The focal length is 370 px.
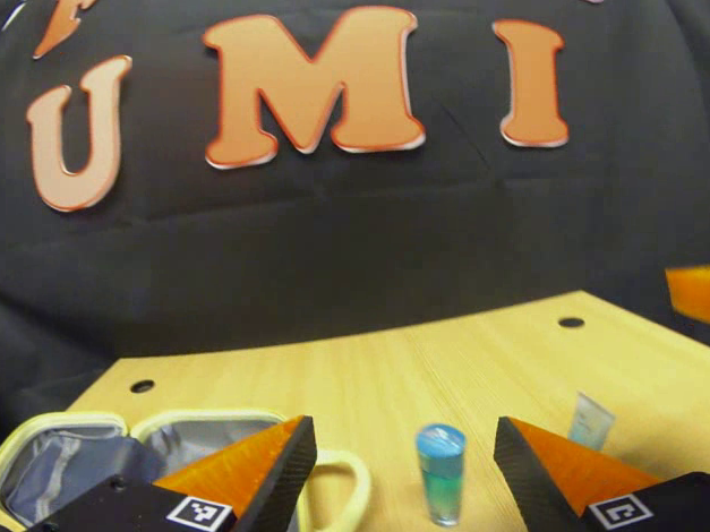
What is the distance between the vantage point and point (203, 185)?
586 mm

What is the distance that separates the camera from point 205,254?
2.102 feet

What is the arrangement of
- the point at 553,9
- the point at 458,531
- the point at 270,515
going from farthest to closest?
the point at 553,9
the point at 458,531
the point at 270,515

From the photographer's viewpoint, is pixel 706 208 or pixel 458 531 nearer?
pixel 458 531

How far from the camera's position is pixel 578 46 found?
45.8 centimetres

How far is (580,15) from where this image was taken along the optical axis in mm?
394

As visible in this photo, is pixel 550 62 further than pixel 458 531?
Yes

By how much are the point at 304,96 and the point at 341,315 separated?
46.4cm

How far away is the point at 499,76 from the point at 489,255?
0.391 m

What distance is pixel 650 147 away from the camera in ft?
1.479

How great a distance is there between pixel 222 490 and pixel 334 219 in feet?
1.886

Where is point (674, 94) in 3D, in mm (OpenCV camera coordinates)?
(561, -363, 388)

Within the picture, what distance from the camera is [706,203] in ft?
1.448

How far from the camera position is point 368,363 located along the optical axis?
61.5cm

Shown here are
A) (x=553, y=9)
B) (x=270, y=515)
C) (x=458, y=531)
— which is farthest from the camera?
(x=553, y=9)

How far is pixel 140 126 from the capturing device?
0.525m

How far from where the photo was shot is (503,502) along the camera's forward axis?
0.875 ft

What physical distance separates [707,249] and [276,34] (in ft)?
3.119

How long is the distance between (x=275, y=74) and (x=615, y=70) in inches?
22.95

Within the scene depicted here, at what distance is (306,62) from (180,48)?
0.790ft

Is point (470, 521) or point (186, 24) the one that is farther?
point (186, 24)

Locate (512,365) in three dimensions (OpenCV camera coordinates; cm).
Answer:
(25.1, 18.4, 52.6)

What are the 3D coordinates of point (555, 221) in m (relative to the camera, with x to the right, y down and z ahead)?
(0.392, -0.102, 0.631)
